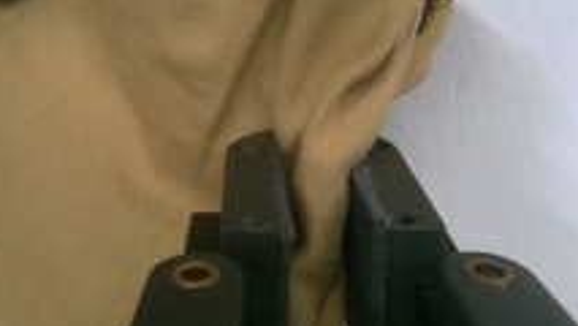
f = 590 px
Can you see whether the point at (367, 183) or the point at (17, 77) is farther from the camera?
Answer: point at (17, 77)
Compare the cloth seen at (14, 188) with the point at (210, 31): which one is closer to the camera?
Answer: point at (210, 31)
How far into the scene is the point at (389, 169), counting from the camera (cm)? Number only.
Answer: 9.1
Along the viewing direction, how far away is the point at (489, 180) (cm)? Number only.
Answer: 14.2
Camera-to-point at (14, 99) range (cm)? Number only.
Answer: 13.6
